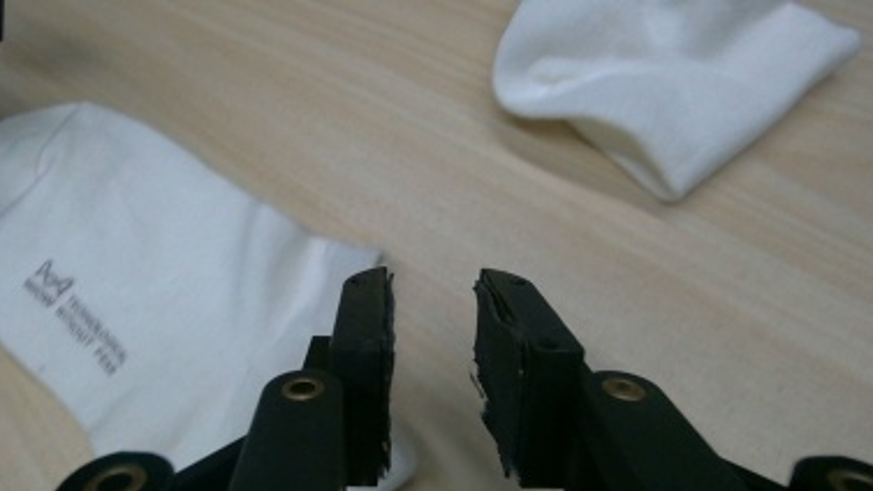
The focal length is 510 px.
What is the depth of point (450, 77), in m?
0.18
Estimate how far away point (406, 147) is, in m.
0.17
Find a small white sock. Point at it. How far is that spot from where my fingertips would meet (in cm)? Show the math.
Where the fingertips would meet: pixel (430, 306), depth ≈ 11.2 cm
Small white sock: pixel (147, 283), depth ≈ 15.3 cm
Ahead = object depth − fingertip depth = 15.3 − 11.2 = 4.1 cm
Right of the fingertips ≈ -8.3 cm
Down from the fingertips ≈ -0.5 cm
Distance = √(ahead² + right² + down²) = √(4.1² + (-8.3)² + (-0.5)²) = 9.3 cm
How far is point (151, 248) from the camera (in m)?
0.16
